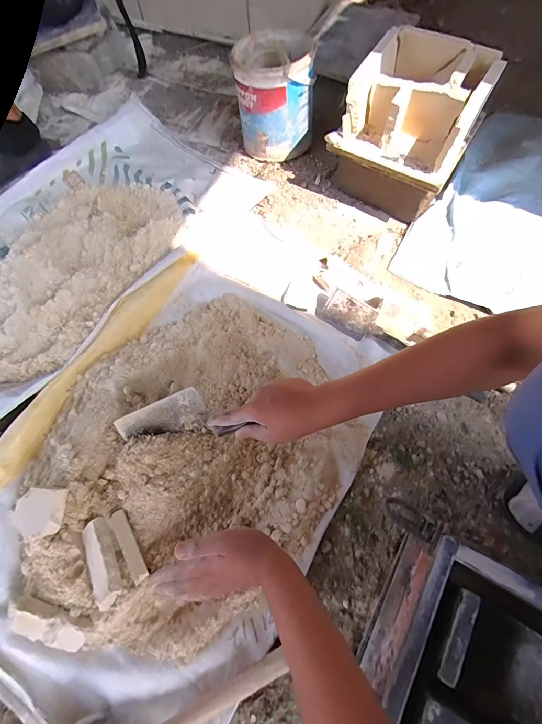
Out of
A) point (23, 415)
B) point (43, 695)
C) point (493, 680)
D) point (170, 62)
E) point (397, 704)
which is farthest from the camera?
point (170, 62)

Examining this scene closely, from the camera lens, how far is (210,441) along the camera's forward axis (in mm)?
542

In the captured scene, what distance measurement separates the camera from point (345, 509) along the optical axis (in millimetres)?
524

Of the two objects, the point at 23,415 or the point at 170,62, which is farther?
the point at 170,62

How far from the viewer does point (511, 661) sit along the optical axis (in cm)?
38.8

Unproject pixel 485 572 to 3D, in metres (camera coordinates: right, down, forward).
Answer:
(0.244, 0.240, 0.384)

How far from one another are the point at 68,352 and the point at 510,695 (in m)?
0.790

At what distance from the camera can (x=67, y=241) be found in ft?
2.359

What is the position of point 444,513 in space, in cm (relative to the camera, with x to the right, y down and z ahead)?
(26.9, 23.4, 52.0)

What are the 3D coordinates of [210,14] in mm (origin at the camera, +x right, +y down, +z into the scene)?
(-180, -1030, 1001)

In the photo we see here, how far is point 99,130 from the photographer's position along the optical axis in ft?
2.841

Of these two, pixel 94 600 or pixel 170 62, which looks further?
pixel 170 62

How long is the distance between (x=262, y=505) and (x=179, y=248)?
1.694 feet

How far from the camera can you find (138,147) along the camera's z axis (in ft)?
2.850

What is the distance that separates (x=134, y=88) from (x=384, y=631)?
1.409m

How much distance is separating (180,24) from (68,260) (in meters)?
0.929

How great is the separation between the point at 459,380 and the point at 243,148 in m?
0.786

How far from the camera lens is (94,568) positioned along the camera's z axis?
18.26 inches

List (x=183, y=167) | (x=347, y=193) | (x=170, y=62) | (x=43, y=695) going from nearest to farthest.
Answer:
(x=43, y=695)
(x=347, y=193)
(x=183, y=167)
(x=170, y=62)

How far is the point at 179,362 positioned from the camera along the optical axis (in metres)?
0.616

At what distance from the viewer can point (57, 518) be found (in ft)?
1.548

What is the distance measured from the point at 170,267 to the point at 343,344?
1.244 feet

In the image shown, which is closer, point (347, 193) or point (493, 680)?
point (493, 680)
